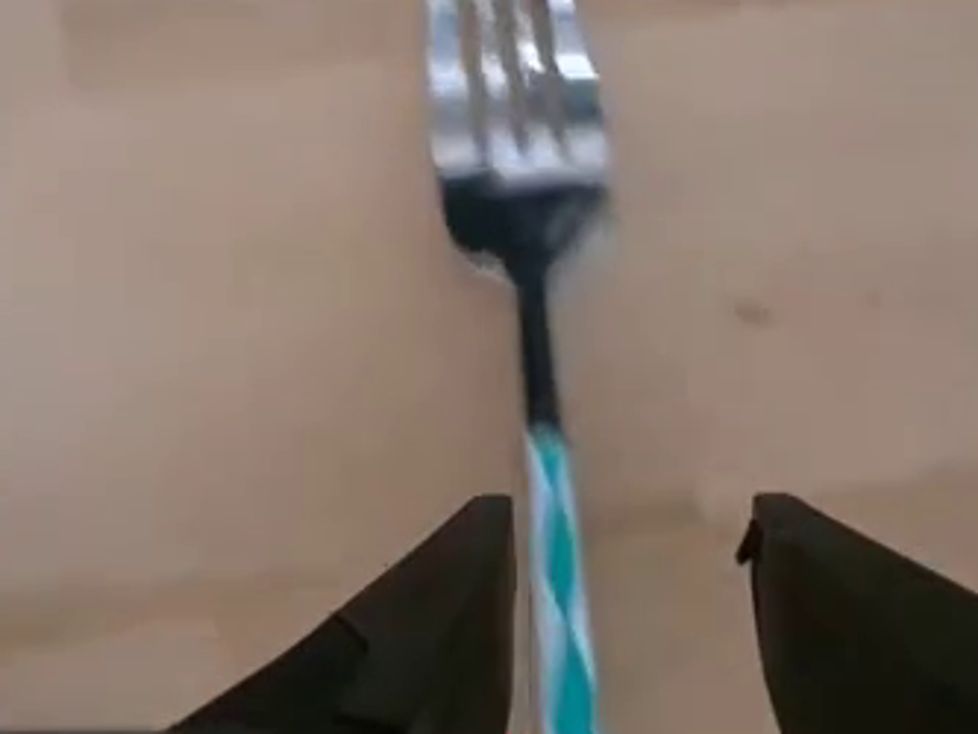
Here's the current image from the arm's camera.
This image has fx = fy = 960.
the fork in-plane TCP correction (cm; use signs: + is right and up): (-1.3, 3.9)
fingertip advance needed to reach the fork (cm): 6.5
